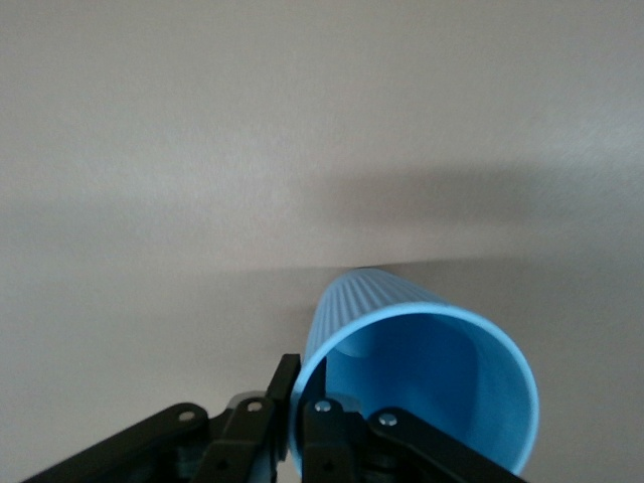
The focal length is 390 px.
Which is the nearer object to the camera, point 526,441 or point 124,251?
point 526,441

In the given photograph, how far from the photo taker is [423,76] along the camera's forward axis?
20.8 cm

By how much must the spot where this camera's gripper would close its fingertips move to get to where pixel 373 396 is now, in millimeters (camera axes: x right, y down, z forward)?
(33, 9, 19)

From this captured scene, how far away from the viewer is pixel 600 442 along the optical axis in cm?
23.0

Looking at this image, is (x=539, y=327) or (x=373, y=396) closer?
(x=373, y=396)

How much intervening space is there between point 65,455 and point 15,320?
0.097 metres

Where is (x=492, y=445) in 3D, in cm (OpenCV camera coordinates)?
(5.7, 6.8, 13.2)

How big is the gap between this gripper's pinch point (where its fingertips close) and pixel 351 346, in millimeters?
61

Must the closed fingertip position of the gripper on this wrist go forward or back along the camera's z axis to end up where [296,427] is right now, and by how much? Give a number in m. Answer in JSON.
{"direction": "back", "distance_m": 0.041}

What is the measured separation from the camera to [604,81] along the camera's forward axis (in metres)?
0.202

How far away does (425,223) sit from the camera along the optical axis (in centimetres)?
22.0

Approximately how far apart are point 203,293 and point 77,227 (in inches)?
3.42

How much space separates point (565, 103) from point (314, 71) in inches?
5.30

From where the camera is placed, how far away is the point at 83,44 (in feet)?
0.721

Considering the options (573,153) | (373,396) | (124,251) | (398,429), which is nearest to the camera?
(398,429)

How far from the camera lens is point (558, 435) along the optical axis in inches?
9.13

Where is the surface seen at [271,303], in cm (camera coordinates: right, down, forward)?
(-3.2, 3.4, 23.4)

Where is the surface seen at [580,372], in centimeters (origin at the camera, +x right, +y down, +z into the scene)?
(14.9, 7.4, 22.5)

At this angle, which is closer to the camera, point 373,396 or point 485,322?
point 485,322

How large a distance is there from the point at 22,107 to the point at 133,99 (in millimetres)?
68

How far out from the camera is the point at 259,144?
8.68 inches

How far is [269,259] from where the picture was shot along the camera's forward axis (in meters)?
0.230

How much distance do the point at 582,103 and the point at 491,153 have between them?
5.2cm

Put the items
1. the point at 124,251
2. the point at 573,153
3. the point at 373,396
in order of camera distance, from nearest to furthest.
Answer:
the point at 373,396, the point at 573,153, the point at 124,251

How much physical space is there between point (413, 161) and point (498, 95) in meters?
0.056

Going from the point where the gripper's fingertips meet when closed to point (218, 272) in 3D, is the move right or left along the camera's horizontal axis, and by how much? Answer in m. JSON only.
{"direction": "left", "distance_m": 0.053}

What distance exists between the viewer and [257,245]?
229 mm
